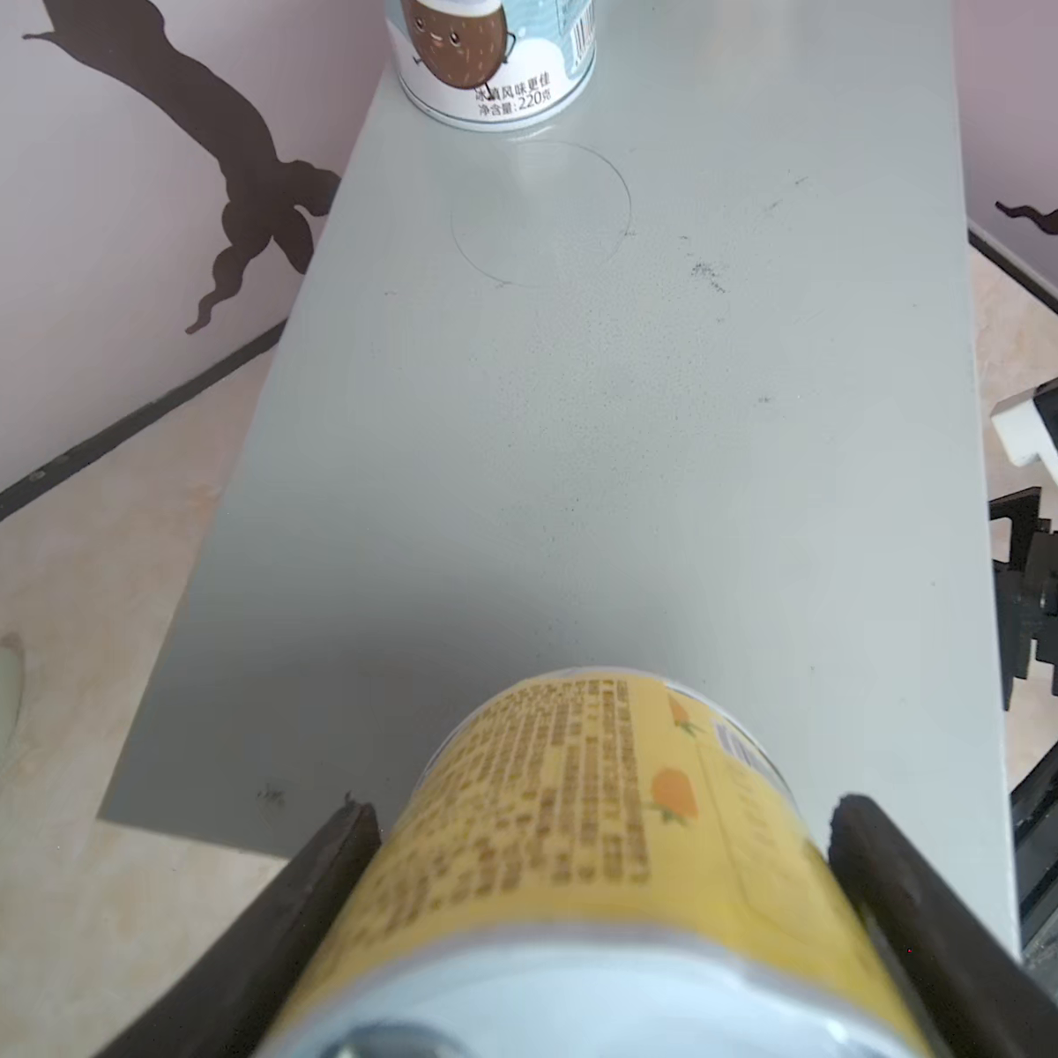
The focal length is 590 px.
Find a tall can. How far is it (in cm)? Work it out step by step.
Pixel: (490, 60)
Edges: (395, 64), (592, 64)
Apparent span = 592 − 395 = 197 px
Real span ≈ 6.9 cm
Distance = focal length × real span / apparent span = 590 × 6.9 / 197 = 20.7 cm
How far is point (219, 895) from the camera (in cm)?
43.8
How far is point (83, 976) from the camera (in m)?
0.423
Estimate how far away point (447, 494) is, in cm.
16.4
